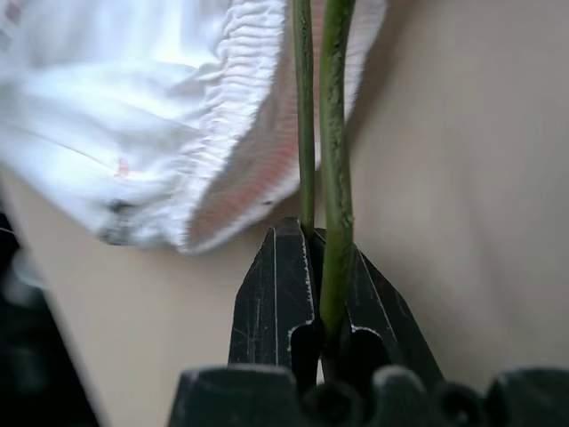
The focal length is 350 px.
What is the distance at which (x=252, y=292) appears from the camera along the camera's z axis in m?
0.07

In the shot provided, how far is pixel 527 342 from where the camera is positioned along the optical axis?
8.6 cm

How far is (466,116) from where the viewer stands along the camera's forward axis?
0.10 metres

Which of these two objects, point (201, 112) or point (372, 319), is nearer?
point (372, 319)

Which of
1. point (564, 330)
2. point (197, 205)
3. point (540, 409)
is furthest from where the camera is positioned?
point (197, 205)

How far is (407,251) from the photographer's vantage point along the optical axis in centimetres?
10.2

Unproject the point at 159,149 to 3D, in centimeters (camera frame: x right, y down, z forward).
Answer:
(-4.7, -2.4, 13.7)

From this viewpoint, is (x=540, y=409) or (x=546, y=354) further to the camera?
(x=546, y=354)

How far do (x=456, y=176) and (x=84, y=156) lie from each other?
154 mm

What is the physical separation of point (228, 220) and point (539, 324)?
0.310 feet

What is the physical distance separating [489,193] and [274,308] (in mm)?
72

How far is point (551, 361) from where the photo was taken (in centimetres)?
8.4

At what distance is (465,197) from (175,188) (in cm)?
9.5

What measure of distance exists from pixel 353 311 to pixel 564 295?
62 millimetres

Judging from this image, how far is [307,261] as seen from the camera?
71mm

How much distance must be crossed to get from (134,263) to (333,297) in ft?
0.37

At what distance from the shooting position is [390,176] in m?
0.11

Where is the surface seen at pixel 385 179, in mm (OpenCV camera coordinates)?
(33, -10, 108)

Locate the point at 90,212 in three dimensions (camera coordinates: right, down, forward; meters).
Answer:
(-0.080, 0.001, 0.149)

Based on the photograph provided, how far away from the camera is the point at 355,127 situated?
0.11 metres

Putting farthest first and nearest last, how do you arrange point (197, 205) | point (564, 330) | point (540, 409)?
point (197, 205) → point (564, 330) → point (540, 409)

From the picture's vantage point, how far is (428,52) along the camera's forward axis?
0.352 feet

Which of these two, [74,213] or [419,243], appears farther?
[74,213]
